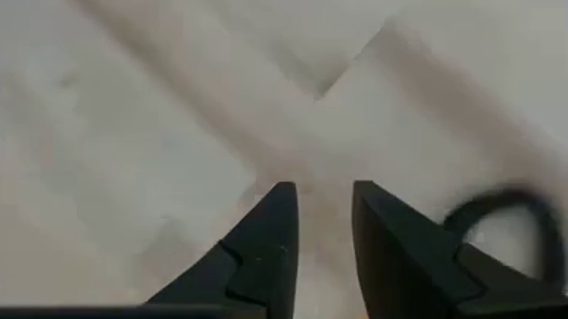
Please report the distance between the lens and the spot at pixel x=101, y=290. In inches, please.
Roughly 9.6 inches
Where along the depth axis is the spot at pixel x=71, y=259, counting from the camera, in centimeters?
Roughly 24.6 centimeters
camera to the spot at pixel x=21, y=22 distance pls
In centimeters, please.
Roughly 24.5 centimeters
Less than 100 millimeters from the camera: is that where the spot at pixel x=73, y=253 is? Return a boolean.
False
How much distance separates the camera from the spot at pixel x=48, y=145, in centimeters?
Roughly 24.5 centimeters
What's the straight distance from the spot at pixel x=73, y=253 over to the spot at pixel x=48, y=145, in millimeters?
Roughly 56 millimeters
